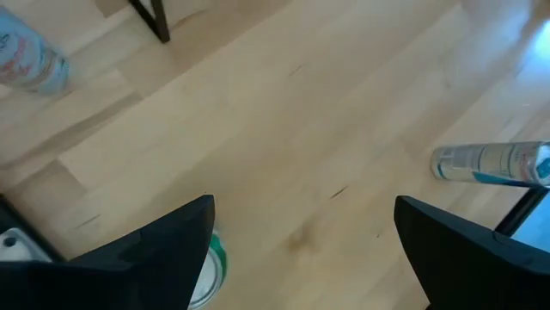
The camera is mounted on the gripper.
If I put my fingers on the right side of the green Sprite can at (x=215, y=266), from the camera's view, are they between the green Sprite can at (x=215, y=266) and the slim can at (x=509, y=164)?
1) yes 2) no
1) yes
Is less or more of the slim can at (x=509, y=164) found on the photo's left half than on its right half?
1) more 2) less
2) less
